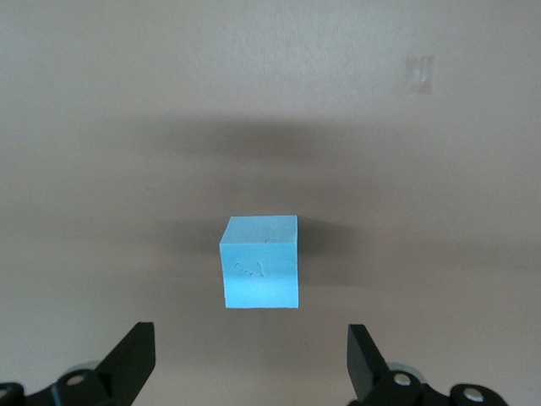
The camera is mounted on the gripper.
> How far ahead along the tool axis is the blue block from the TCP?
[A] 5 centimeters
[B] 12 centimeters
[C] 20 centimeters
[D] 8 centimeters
[D]
